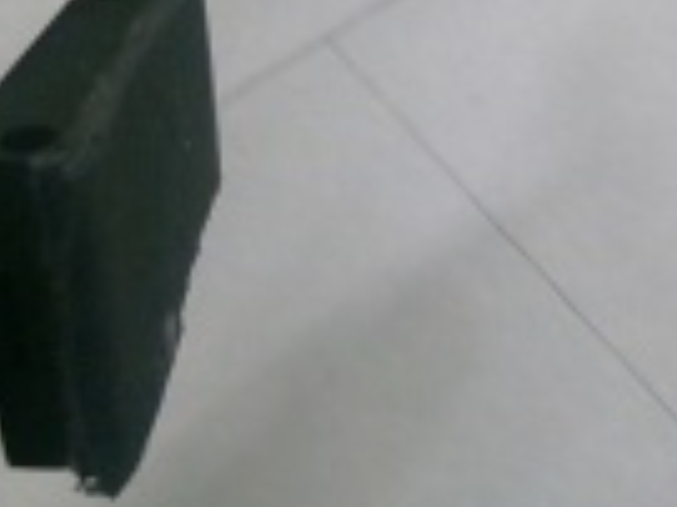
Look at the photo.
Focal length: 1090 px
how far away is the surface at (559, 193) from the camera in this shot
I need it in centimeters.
14.8
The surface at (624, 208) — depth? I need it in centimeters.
14.6
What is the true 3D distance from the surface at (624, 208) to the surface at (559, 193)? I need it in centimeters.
0.9
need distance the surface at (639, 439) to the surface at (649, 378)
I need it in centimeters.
0.8
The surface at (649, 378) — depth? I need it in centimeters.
13.6
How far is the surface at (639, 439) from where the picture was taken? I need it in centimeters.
13.3
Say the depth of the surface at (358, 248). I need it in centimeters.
14.5
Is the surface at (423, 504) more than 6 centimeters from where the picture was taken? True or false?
True
